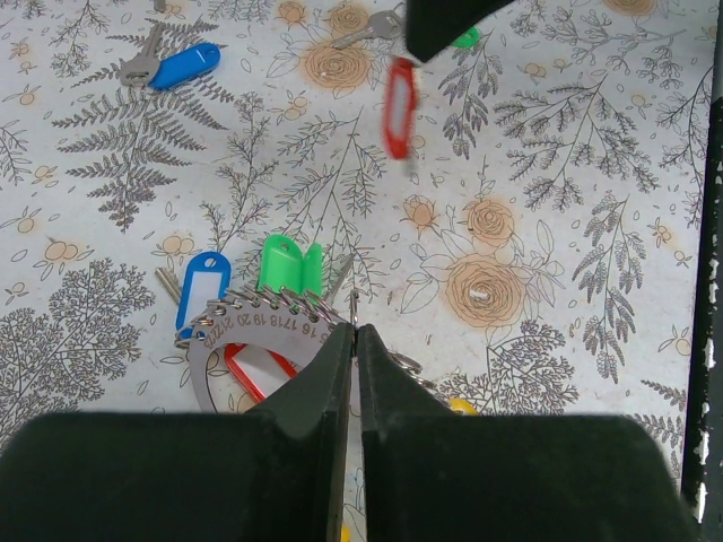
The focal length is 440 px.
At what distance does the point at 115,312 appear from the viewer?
21.5cm

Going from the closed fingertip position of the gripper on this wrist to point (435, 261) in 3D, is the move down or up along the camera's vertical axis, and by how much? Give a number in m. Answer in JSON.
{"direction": "up", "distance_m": 0.027}

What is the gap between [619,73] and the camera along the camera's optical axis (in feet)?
0.932

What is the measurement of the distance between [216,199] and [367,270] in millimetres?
92

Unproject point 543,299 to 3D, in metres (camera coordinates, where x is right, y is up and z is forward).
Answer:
(0.092, -0.012, 0.225)

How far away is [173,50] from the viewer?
0.278 metres

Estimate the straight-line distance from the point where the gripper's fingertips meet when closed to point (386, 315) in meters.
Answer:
0.072

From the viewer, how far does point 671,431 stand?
8.00 inches

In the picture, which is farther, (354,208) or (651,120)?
(651,120)

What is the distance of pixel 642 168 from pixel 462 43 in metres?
0.138

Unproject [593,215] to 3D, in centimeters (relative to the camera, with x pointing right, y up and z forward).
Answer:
(12.8, 3.5, 24.4)

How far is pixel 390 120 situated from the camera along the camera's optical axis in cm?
19.3

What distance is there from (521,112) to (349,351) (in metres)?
0.218

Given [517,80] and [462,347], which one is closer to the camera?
[462,347]

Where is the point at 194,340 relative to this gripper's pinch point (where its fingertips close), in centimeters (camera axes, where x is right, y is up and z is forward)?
(-6.6, -0.8, 3.1)

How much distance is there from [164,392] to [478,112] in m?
0.233

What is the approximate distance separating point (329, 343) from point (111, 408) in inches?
5.34

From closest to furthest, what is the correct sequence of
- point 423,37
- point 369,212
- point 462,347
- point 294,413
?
point 294,413
point 423,37
point 462,347
point 369,212

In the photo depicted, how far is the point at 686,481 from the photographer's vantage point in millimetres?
196

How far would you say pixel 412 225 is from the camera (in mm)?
238

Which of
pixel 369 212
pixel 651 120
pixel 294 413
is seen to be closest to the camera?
pixel 294 413

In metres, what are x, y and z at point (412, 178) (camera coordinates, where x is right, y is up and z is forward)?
(0.028, 0.055, 0.249)

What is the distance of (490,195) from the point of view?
24.7 cm

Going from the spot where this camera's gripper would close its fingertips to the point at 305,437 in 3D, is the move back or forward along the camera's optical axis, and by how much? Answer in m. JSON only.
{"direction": "back", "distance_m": 0.107}

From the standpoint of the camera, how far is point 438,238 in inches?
9.28

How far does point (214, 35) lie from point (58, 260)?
17.1 centimetres
